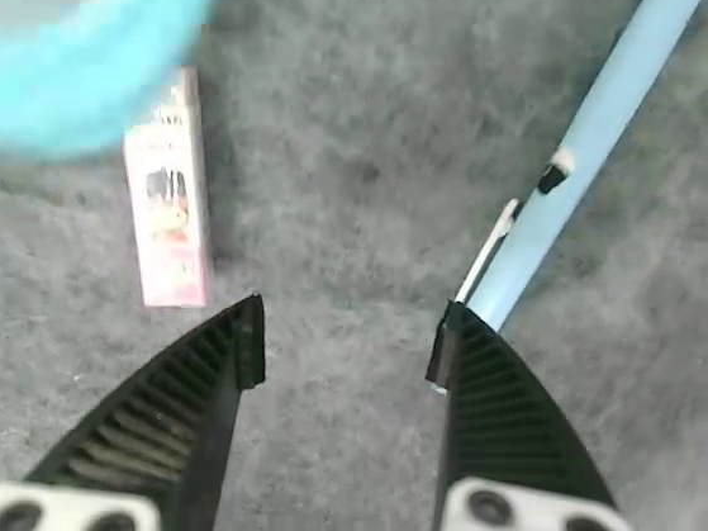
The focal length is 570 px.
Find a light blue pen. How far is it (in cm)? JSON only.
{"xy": [607, 113], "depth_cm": 13.7}
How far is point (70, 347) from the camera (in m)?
0.173
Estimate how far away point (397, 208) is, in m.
0.154
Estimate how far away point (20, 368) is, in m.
0.176
